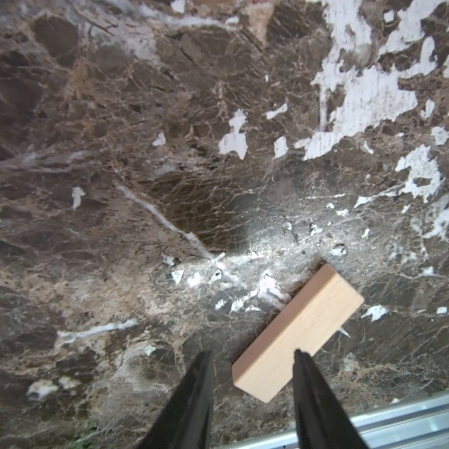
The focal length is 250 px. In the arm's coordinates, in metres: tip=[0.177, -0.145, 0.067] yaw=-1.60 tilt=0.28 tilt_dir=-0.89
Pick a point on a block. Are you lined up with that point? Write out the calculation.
Block: at (327, 300)
Going straight down, the gripper lands at: (234, 286)
Gap right in the image ≈ 0.052 m
Gap up in the image ≈ -0.006 m
Image right, in the arm's axes = (cos(yaw), sin(yaw)) = (cos(-1.60), sin(-1.60)) = (-0.029, -1.000)
Image up, in the arm's axes = (-sin(yaw), cos(yaw)) = (1.000, -0.029)
Move = gap right × image right + gap up × image up = 0.052 × (-0.029, -1.000) + (-0.006) × (1.000, -0.029) = (-0.008, -0.052) m
Goal = tip + move = (0.177, -0.145) + (-0.008, -0.052) = (0.169, -0.197) m
Length of the move = √((-0.008)² + (-0.052)²) = 0.053 m
Lined up (within 0.02 m)? 0.053 ≥ 0.02, so no
